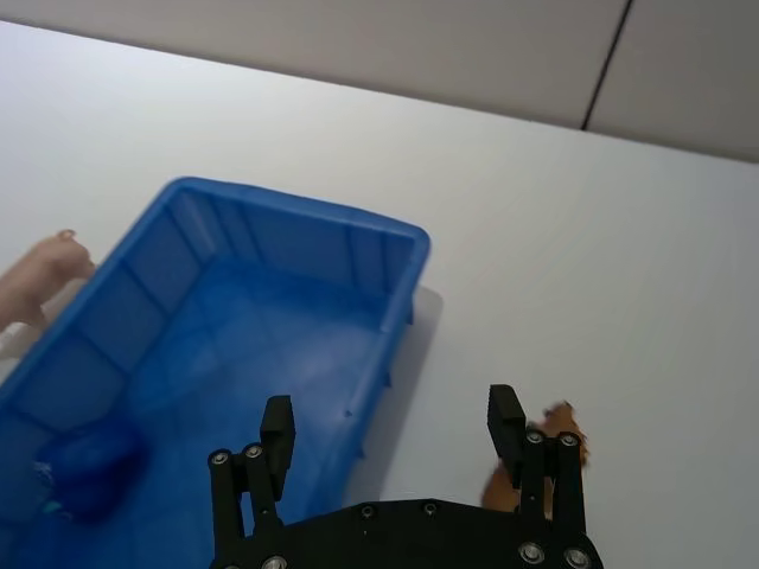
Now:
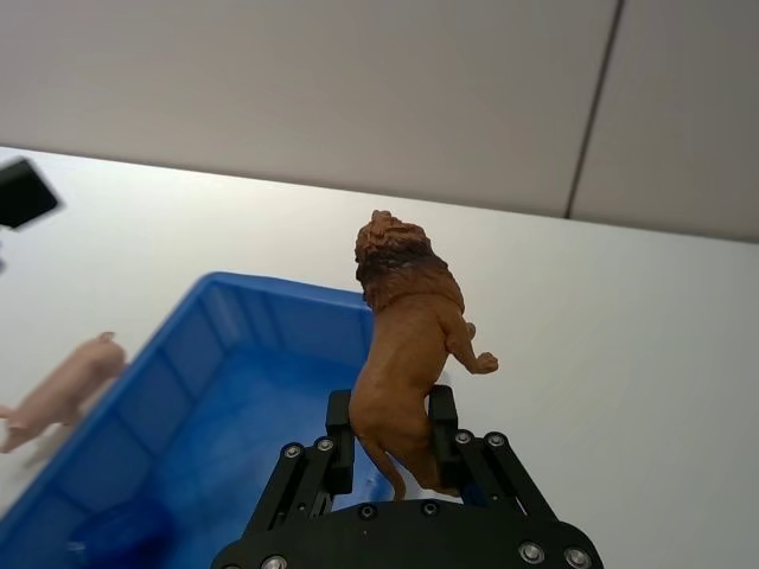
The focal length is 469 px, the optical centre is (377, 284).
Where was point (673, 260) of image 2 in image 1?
[696, 181]
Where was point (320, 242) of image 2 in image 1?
[308, 146]
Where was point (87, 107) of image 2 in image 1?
out of view
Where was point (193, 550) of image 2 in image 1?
[168, 469]
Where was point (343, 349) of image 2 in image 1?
[328, 266]
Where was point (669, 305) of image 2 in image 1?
[686, 231]
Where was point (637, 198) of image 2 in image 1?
[666, 108]
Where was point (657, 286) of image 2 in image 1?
[676, 210]
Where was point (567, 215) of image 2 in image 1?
[584, 126]
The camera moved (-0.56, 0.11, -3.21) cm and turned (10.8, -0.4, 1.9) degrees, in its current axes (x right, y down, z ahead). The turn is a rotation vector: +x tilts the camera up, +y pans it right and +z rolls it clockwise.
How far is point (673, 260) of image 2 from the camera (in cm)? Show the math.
In image 1: (696, 181)
Lens distortion: small
With the camera's turn undone = (696, 181) rotated by (-10.8, 0.4, -1.9) degrees = (691, 260)
Shift in x = 691 - 673 = 18 px
Pixels from centre = 691 - 377 = 314 px
Depth = (focal length * move right - pixels from centre * move ahead) / shift = (469 * (-0.56) - 314 * (-3.21)) / 18 = (-262.64 - (-1007.94)) / 18 = 745.3 / 18 = 41.4 cm
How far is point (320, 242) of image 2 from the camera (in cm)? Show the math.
In image 1: (308, 146)
Lens distortion: small
With the camera's turn undone = (308, 146) rotated by (-10.8, 0.4, -1.9) degrees = (311, 240)
Shift in x = 311 - 320 = -9 px, too small to triangulate
Depth by eye ~ 48.0 cm
